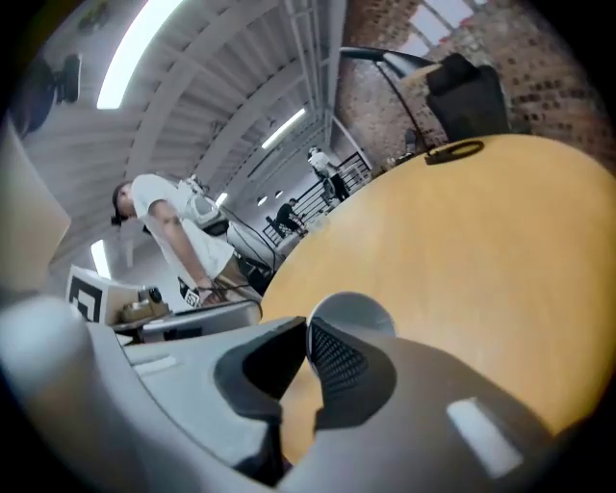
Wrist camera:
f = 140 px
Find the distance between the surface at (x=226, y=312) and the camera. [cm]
Looks like 11.0 centimeters.
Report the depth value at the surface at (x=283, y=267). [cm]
It's 63.3 centimeters away.
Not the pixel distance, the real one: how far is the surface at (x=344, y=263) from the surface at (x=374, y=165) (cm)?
Approximately 462.0 centimeters.
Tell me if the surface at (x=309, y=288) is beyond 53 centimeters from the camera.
No.
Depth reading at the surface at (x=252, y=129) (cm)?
It's roughly 277.1 centimeters from the lens.
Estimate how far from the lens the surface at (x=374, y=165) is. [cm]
Estimated at 378.5 centimeters.
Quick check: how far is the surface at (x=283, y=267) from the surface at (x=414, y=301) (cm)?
Close to 54.2 centimeters.
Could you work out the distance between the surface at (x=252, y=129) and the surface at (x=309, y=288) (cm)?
That's roughly 396.3 centimeters.
